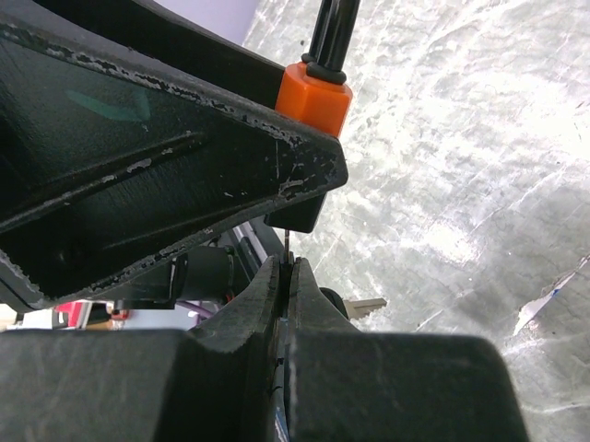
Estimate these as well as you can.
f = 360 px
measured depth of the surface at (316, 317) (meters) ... 0.084
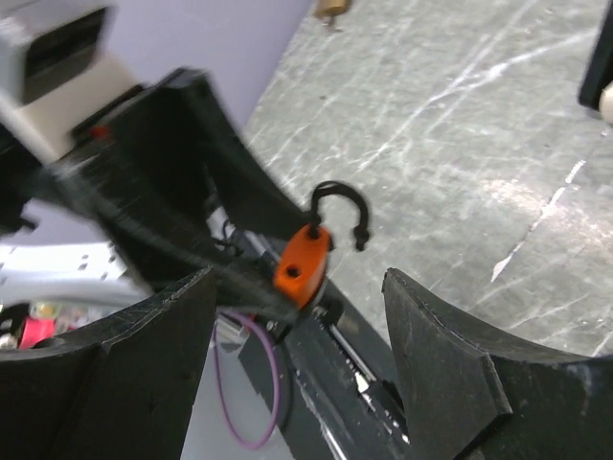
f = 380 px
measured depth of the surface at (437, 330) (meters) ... 0.085
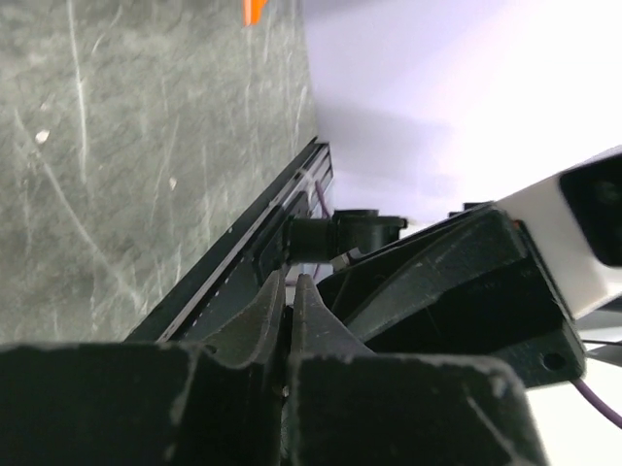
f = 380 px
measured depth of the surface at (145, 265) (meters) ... 0.268
